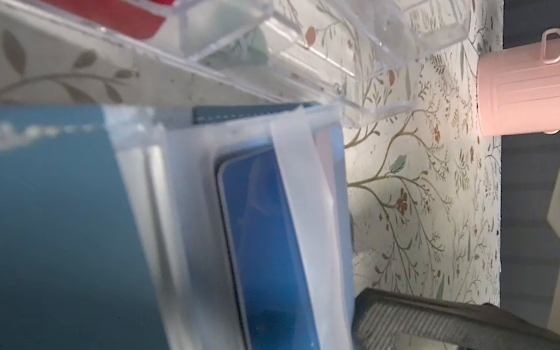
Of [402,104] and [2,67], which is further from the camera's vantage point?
[402,104]

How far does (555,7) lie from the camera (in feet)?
2.000

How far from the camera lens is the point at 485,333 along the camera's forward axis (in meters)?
0.122

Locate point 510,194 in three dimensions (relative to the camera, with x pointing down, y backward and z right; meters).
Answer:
(0.029, -0.599, 0.380)

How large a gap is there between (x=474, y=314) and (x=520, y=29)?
26.16 inches

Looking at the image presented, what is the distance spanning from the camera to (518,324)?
0.130 metres

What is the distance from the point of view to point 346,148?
183mm

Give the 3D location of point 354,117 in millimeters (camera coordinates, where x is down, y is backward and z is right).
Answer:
(-25, -189, 36)

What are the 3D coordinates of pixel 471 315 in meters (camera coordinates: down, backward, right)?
(0.047, -0.128, 0.069)

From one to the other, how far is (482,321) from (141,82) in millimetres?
124

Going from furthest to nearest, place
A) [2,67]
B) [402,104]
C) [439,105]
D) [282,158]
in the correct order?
1. [439,105]
2. [402,104]
3. [282,158]
4. [2,67]

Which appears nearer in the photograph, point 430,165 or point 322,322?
point 322,322

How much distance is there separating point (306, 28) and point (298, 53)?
0.037 ft

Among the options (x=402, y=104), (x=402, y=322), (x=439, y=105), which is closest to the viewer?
(x=402, y=322)

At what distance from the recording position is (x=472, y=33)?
409 mm

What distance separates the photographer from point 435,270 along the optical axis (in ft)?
0.939

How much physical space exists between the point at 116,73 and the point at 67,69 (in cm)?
1.0

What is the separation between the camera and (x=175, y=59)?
0.360 feet

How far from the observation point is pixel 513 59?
405 mm

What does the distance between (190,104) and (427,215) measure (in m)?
0.212

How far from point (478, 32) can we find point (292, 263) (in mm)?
427

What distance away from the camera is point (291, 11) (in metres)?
0.153
